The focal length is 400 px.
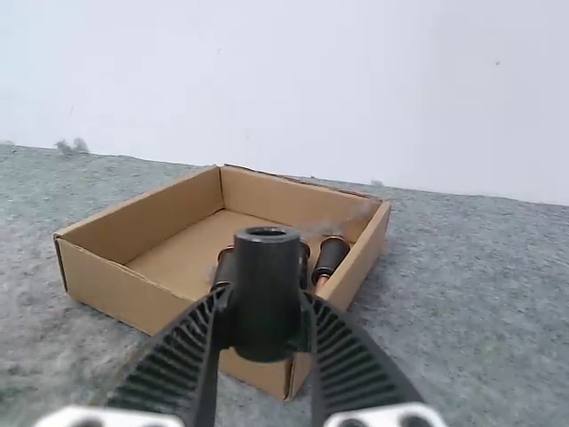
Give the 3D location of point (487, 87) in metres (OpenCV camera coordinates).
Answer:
(0.173, -0.113, 0.359)

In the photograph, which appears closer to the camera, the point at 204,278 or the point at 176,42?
the point at 204,278

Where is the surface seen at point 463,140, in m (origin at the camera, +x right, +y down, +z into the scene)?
(0.162, -0.070, 0.382)

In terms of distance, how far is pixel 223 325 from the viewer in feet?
0.365

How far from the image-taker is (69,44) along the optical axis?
440mm

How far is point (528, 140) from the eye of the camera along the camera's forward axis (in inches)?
14.53

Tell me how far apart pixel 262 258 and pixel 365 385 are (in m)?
0.041

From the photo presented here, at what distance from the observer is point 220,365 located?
197 mm

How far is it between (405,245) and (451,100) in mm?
152

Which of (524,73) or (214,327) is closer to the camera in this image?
(214,327)

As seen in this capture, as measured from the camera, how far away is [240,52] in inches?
15.71

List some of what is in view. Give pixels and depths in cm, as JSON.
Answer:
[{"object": "sleeve", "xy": [265, 290], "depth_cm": 10.8}]

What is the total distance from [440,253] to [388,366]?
23.4 centimetres

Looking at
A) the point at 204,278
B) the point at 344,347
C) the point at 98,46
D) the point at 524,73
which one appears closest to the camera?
the point at 344,347

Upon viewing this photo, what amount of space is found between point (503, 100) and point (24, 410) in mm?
404

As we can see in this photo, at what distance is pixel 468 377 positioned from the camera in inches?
7.93

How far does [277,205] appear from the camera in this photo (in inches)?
12.70

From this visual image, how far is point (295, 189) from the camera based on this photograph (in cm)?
31.1
